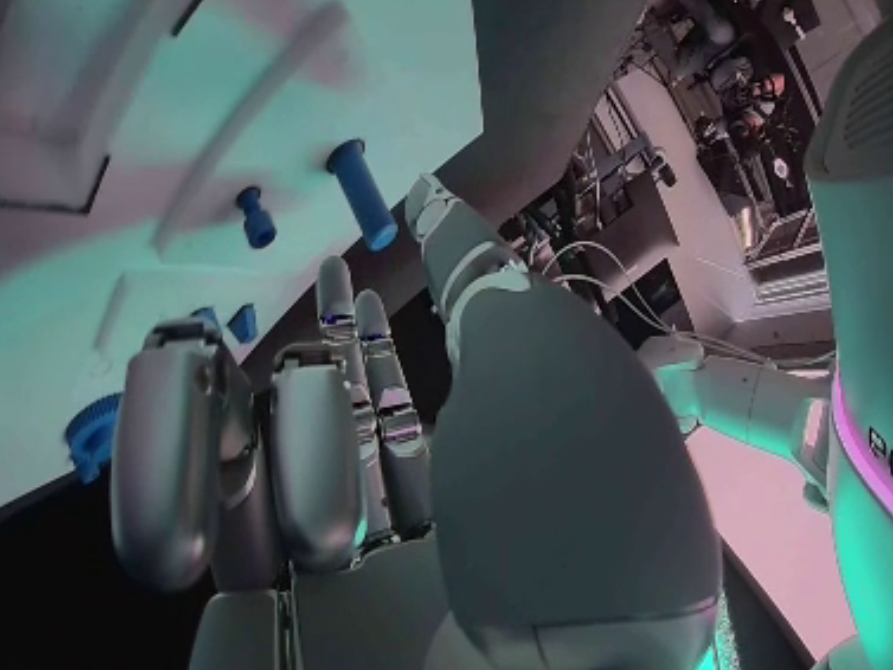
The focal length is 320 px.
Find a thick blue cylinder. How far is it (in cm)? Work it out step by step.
Position in the image: (349, 166)
Opposite edges: (340, 147), (383, 247)
Size in the image = √((383 − 340)² + (247 − 147)²) = 109 px
True size ≈ 4.4 cm
Depth = focal length × true size ÷ size in the image = 320 × 4.4 ÷ 109 = 12.9 cm
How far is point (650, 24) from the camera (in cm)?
152.3
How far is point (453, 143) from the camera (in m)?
0.217
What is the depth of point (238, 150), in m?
0.093
